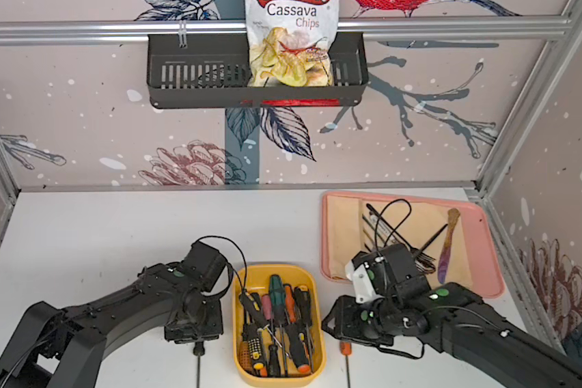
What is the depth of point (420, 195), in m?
1.22
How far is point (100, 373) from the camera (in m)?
0.52
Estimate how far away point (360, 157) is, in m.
1.24
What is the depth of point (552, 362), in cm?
50.3
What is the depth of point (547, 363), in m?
0.50
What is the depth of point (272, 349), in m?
0.93
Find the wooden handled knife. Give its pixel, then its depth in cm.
(454, 213), 116.4 cm
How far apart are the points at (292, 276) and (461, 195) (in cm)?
52.6
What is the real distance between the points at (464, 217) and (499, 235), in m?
0.12
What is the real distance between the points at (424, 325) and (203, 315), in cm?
35.0
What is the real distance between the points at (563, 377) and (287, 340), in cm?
50.4
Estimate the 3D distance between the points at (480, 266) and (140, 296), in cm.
79.1
